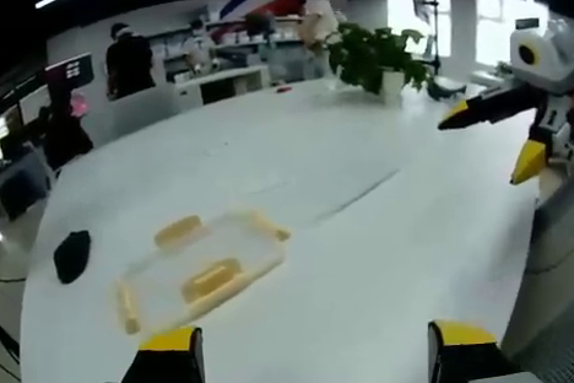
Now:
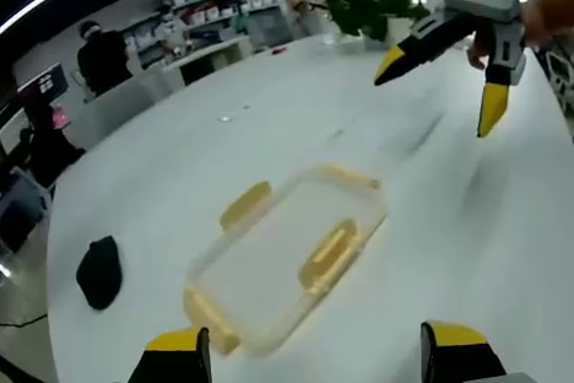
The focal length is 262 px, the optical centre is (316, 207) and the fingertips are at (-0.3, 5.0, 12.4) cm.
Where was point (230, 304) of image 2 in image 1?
[144, 301]
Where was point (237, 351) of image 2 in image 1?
[137, 334]
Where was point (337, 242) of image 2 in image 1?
[217, 274]
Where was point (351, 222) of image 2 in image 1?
[234, 262]
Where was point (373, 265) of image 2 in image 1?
[254, 299]
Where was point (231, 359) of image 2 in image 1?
[132, 338]
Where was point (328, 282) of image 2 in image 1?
[208, 303]
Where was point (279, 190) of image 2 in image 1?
[209, 224]
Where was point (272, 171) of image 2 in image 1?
[216, 205]
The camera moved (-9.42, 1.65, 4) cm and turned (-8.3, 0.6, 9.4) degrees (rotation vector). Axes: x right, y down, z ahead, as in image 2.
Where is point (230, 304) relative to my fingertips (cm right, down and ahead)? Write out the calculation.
Match in image 1: (144, 301)
Lens distortion: too large to triangulate
Depth: about 18.8 cm
Right of the camera: about -6.8 cm
Down from the camera: about 7.6 cm
From the fingertips = (right, down, depth) - fingertips = (-6.8, 7.6, 18.8) - (-0.3, 5.0, 12.4) = (-6.5, 2.6, 6.4) cm
Between the fingers? no
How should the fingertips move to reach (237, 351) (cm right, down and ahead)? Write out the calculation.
Match in image 1: (137, 334)
Lens distortion: too large to triangulate
Depth: about 15.9 cm
Right of the camera: about -5.6 cm
Down from the camera: about 10.3 cm
From the fingertips = (right, down, depth) - fingertips = (-5.6, 10.3, 15.9) - (-0.3, 5.0, 12.4) = (-5.3, 5.3, 3.5) cm
Between the fingers? no
